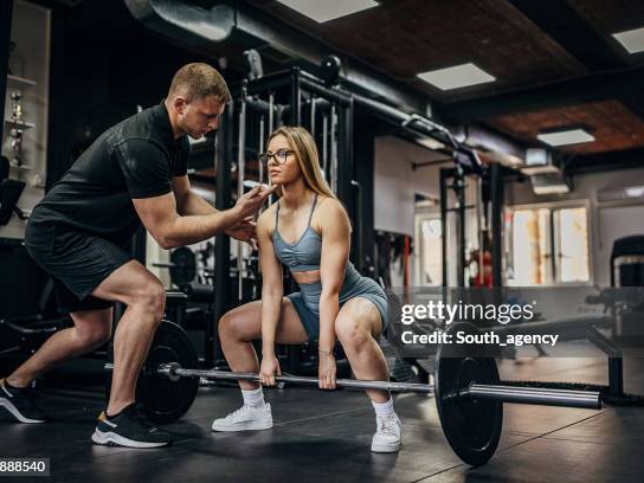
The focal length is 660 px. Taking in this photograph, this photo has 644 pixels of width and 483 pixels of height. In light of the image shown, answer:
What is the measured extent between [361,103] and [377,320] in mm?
3439

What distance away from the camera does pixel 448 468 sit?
192cm

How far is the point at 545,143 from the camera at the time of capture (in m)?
10.7

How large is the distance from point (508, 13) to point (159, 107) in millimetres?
4614

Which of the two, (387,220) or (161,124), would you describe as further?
(387,220)

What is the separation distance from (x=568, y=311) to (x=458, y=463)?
10604 millimetres

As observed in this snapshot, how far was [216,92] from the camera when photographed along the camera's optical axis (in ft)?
7.30

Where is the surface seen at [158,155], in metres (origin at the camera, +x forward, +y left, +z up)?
(2.17, 0.54, 0.28)

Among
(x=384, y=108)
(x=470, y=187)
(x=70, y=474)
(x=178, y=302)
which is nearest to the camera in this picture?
(x=70, y=474)

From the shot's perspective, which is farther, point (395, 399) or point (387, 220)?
point (387, 220)

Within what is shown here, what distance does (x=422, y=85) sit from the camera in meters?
8.05

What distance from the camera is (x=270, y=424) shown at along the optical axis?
2564mm

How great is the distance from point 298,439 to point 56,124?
4205mm

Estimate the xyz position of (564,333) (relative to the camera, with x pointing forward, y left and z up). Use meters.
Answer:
(3.47, -1.28, -0.49)

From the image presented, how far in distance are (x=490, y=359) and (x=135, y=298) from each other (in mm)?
1192

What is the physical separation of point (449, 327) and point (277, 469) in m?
0.65

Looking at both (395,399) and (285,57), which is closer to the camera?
(395,399)

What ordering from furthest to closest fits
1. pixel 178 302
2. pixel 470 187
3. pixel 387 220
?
pixel 470 187 > pixel 387 220 > pixel 178 302

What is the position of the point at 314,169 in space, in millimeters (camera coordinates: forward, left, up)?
(2340, 28, 256)

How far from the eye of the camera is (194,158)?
6.44 m

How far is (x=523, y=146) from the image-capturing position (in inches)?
424

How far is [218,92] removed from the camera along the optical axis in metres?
2.23

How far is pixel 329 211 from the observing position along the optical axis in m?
2.23
